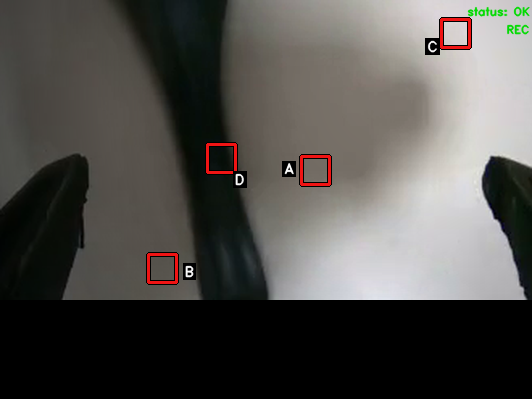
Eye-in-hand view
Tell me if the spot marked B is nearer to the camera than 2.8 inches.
no

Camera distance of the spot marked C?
6.8 inches

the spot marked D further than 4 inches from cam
yes

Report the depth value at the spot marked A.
6.8 inches

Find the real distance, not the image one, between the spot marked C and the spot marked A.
2.5 inches

